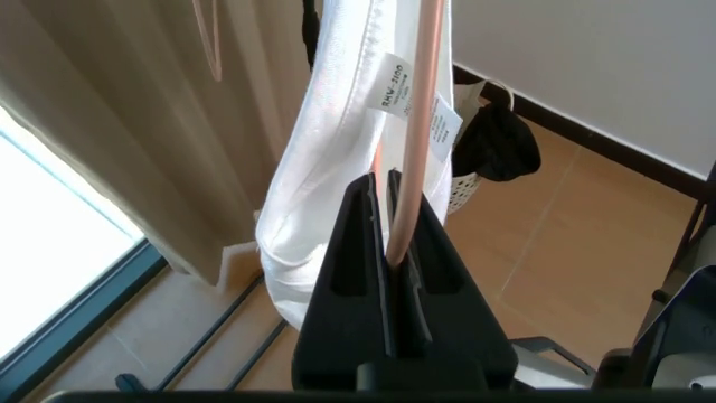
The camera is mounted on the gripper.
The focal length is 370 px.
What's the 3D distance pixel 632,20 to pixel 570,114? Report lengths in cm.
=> Approx. 44.0 cm.
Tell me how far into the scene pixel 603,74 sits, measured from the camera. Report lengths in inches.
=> Approx. 54.8 in.
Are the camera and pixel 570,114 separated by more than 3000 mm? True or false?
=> False.
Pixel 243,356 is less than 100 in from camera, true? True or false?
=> True.
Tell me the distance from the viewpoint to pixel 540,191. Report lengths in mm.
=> Approx. 1459 mm.
